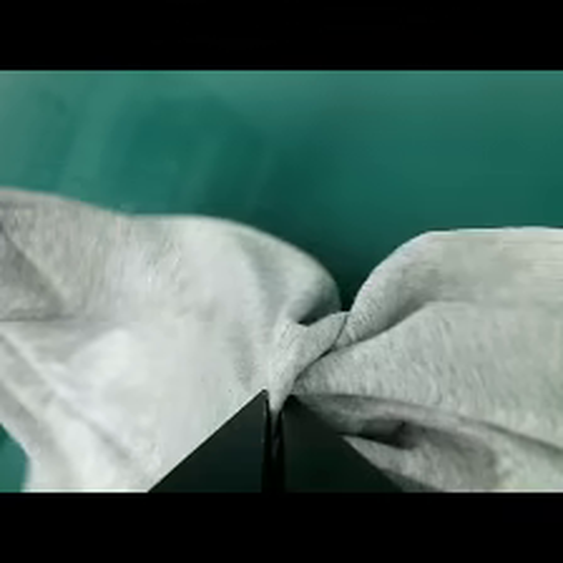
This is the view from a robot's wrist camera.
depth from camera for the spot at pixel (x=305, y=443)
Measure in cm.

The estimated depth of the spot at pixel (x=305, y=443) from the camera is 13 cm.

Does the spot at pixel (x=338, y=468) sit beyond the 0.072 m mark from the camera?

Yes.

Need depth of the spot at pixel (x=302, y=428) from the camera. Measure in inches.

The depth of the spot at pixel (x=302, y=428) is 5 in.

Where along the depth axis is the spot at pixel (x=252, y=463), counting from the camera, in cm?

The distance from the camera to the spot at pixel (x=252, y=463) is 12 cm.

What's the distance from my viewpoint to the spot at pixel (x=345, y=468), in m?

The z-distance from the camera to the spot at pixel (x=345, y=468) is 0.11 m.

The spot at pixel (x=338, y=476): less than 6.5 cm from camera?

No.

